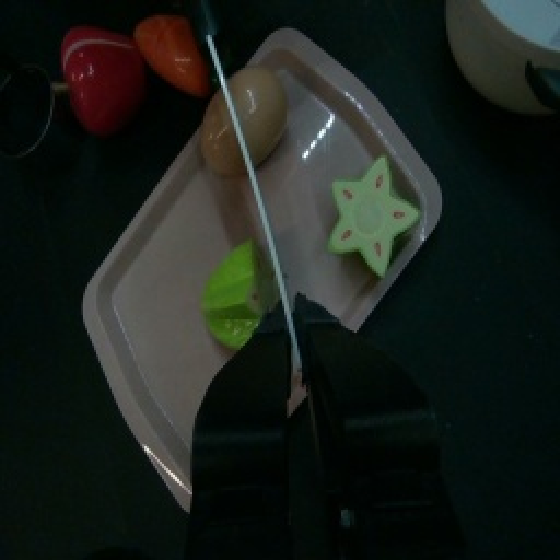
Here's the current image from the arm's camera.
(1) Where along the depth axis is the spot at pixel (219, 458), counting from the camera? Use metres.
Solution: ~0.071m.
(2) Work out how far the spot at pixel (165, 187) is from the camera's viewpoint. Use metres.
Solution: ~0.247m.
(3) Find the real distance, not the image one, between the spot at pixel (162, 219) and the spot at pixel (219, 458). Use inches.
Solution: ~8.0in.
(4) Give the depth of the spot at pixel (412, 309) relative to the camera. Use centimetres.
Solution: ~20.4cm.
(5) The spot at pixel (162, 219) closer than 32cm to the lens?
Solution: Yes.
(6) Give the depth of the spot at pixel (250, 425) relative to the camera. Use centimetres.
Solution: ~7.2cm.
